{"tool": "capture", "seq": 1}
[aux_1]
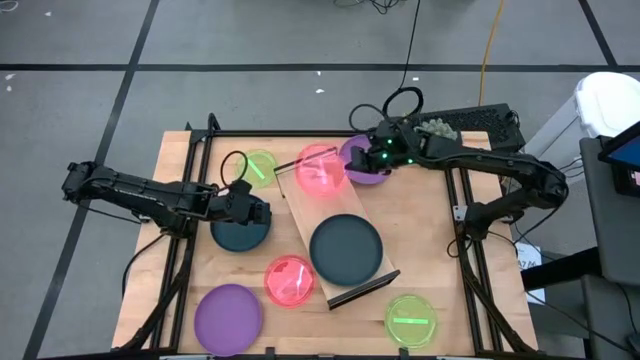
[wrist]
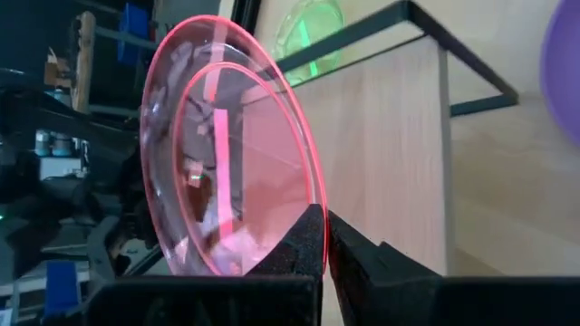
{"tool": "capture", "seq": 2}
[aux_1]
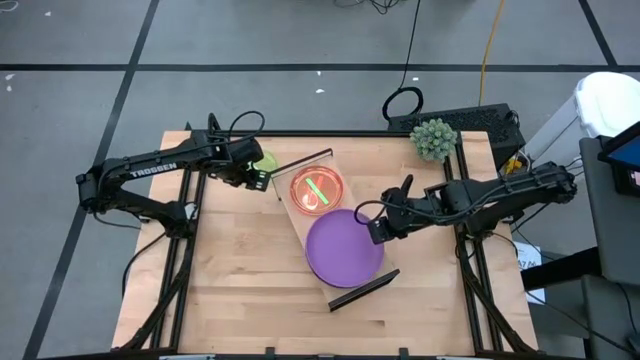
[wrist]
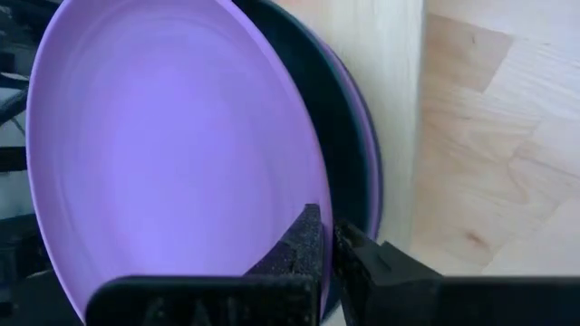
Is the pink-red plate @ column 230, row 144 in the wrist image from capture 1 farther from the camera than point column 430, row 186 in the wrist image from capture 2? Nope.
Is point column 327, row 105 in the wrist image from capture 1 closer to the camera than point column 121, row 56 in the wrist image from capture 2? Nope.
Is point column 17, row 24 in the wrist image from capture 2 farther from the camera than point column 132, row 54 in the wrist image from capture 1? Nope.
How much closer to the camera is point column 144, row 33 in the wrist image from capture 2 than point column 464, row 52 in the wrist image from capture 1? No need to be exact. 3 centimeters.
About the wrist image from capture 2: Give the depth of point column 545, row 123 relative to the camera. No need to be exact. 23 centimeters.
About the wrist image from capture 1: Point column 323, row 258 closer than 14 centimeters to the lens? Yep.
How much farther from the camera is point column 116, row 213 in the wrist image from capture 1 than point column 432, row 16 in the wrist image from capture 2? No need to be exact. 5 centimeters.
